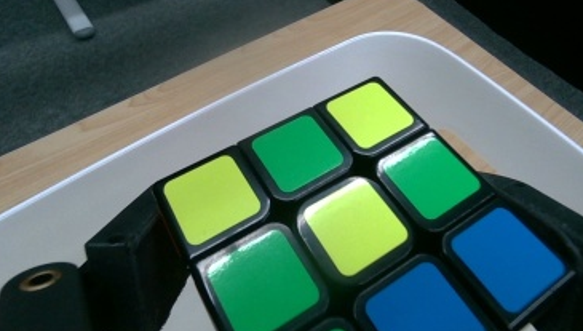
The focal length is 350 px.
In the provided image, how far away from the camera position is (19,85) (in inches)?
44.66

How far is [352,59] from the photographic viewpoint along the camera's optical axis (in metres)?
0.171

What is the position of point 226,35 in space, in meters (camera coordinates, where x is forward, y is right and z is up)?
(1.311, -0.244, 0.484)

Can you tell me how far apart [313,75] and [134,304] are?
0.409 ft

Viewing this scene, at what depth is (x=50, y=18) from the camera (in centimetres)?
129.0

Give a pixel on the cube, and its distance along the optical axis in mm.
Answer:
(352, 227), 69 mm

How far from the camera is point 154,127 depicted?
31.4 cm

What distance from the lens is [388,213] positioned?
0.230 feet

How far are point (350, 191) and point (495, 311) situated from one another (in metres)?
0.034

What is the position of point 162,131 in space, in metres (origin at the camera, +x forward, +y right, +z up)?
(0.133, -0.049, 0.013)

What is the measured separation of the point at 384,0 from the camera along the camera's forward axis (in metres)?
0.421

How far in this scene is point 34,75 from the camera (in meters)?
1.157

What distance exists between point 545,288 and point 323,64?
0.126 meters

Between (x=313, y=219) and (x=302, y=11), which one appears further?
(x=302, y=11)

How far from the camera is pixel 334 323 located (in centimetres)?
6.0

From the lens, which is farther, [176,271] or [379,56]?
[379,56]

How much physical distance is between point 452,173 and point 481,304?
0.088 feet

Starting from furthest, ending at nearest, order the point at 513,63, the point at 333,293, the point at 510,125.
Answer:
the point at 513,63 > the point at 510,125 > the point at 333,293
